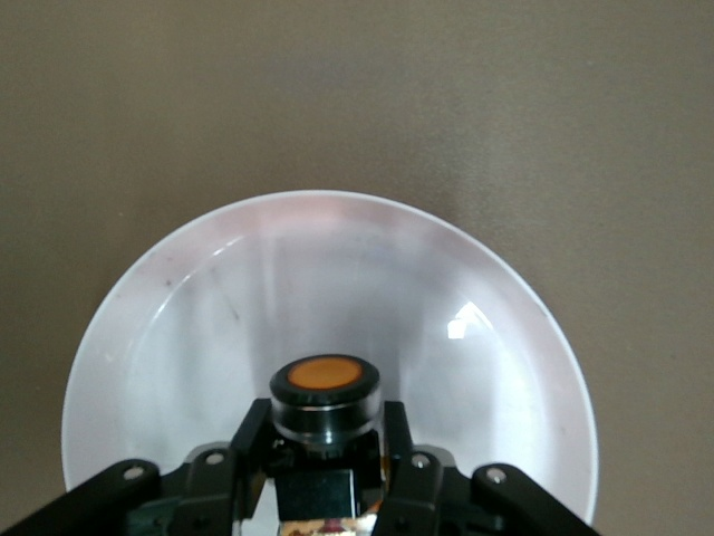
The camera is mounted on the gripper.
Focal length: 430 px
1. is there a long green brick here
no
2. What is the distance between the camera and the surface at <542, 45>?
Depth: 14.6 centimetres.
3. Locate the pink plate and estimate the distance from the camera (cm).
<336, 268>, 15.2 centimetres
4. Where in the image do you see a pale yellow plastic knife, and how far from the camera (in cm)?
I can't see the pale yellow plastic knife here.
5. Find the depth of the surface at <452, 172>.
Around 15.2 centimetres.
